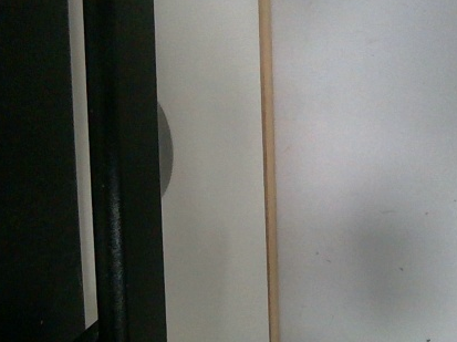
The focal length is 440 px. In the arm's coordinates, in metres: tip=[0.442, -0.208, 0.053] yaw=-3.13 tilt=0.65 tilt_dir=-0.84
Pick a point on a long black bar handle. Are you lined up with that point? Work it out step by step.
Long black bar handle: pixel (123, 221)
Spot straight below the gripper: (381, 250)
Gap right in the picture ≈ -0.022 m
Gap up in the picture ≈ 0.020 m
Picture right, in the arm's axes = (cos(yaw), sin(yaw)) = (cos(-3.13), sin(-3.13)) = (-1.000, -0.012)
Picture up, in the arm's axes = (-sin(yaw), cos(yaw)) = (0.012, -1.000)
Move = gap right × picture right + gap up × picture up = -0.022 × (-1.000, -0.012) + 0.020 × (0.012, -1.000) = (0.022, -0.020) m
Target = tip + move = (0.442, -0.208) + (0.022, -0.020) = (0.464, -0.228) m
Length of the move = √(0.022² + (-0.020)²) = 0.030 m
Lined up (within 0.02 m)? 0.030 ≥ 0.02, so no
